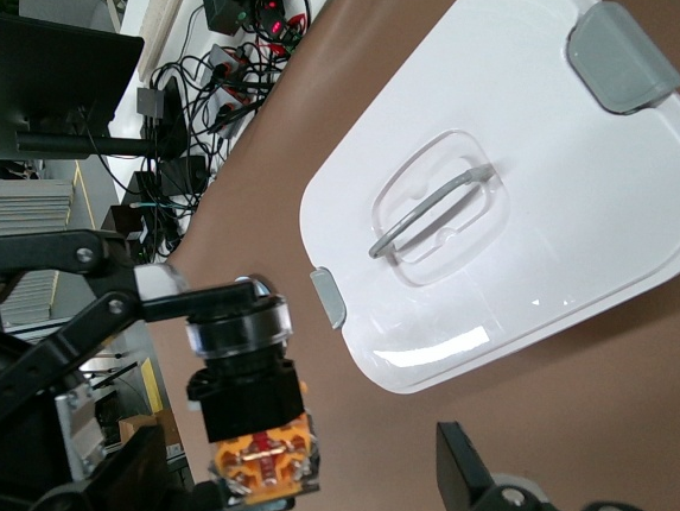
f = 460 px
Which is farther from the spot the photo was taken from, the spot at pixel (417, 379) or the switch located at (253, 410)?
spot at pixel (417, 379)
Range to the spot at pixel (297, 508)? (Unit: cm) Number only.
84.6
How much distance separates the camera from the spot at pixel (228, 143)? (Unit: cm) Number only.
91.7
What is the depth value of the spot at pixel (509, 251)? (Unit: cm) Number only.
32.4
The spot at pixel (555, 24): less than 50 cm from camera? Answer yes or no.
yes
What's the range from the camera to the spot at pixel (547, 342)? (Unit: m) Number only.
0.464
